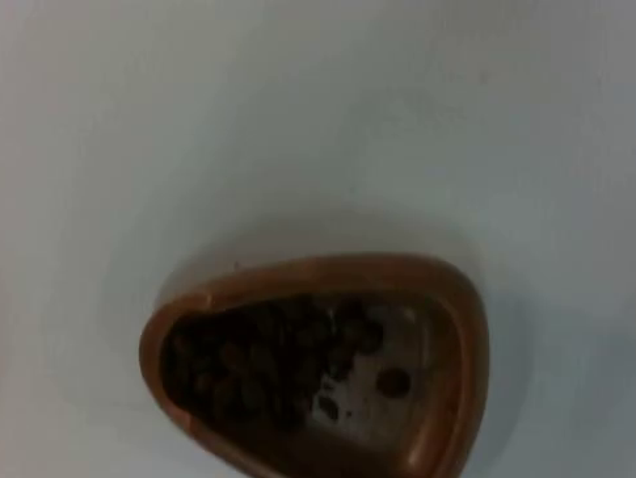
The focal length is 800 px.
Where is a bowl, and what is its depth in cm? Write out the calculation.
Pixel: (379, 468)
Endpoints: (151, 391), (485, 391)
Apparent size = 485 - 151 = 334 px
Actual size ≈ 9.0 cm
Distance = focal length · actual size / apparent size = 800 · 9.0 / 334 = 21.6 cm
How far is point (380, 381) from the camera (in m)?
0.229
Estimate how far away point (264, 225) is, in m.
0.229
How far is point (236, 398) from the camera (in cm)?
22.1
